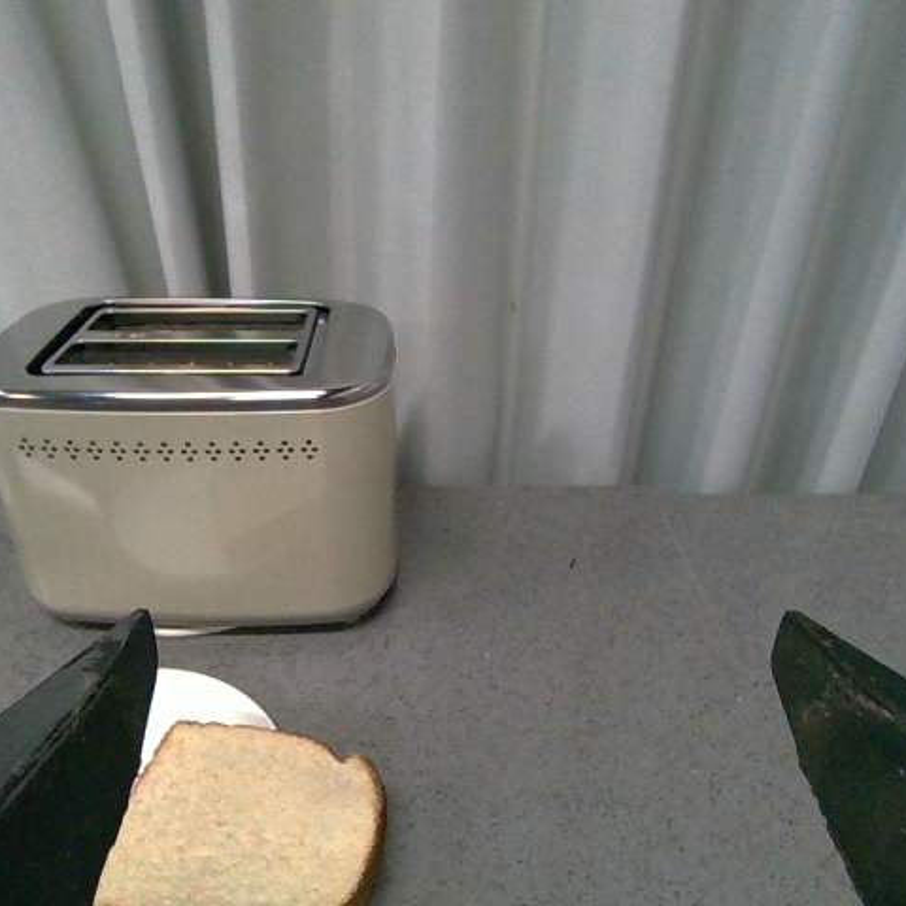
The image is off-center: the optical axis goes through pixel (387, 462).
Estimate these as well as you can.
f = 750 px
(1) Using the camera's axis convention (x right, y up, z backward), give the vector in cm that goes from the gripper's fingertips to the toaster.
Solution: (-11.7, 2.8, -31.9)
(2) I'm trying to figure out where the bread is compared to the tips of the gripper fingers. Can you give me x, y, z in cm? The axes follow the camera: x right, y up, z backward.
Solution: (-7.4, -14.8, -25.9)
